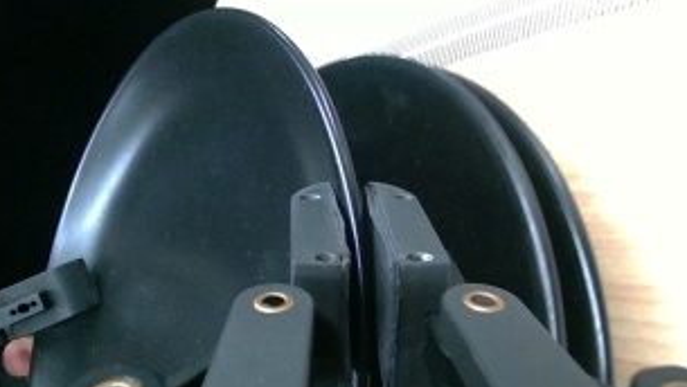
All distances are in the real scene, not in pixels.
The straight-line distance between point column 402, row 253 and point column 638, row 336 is 71 millimeters.
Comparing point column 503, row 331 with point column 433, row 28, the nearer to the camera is point column 503, row 331.
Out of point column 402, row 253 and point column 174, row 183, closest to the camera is point column 402, row 253.
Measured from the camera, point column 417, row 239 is 82 millimeters away.
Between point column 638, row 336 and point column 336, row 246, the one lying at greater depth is point column 638, row 336.
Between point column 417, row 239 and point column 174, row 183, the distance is 140 millimeters.
